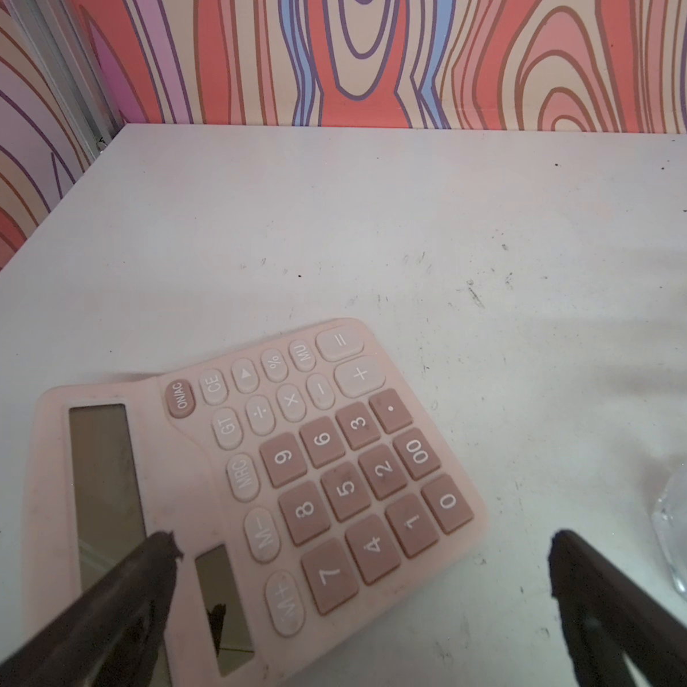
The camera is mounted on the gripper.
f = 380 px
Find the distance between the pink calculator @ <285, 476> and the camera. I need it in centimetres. 14.8
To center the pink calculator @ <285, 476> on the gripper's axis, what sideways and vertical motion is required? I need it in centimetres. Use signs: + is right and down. -2.8, 2.3
